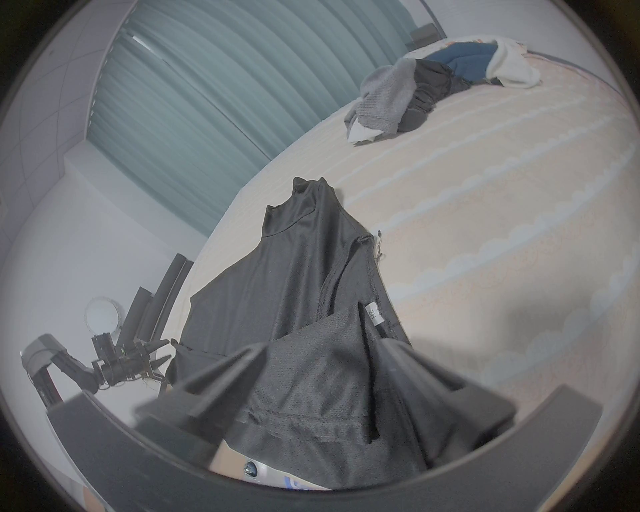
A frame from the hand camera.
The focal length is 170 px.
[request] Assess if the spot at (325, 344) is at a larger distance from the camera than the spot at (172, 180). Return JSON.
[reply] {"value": false}
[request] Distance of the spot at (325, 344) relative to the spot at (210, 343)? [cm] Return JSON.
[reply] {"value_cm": 27.6}
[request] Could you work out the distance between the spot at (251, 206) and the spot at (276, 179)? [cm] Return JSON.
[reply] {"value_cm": 14.5}
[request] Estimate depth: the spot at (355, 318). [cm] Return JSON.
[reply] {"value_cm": 12.9}
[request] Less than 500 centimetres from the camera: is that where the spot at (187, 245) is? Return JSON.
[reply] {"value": true}
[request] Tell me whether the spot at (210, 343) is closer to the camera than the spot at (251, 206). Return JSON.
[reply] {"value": true}
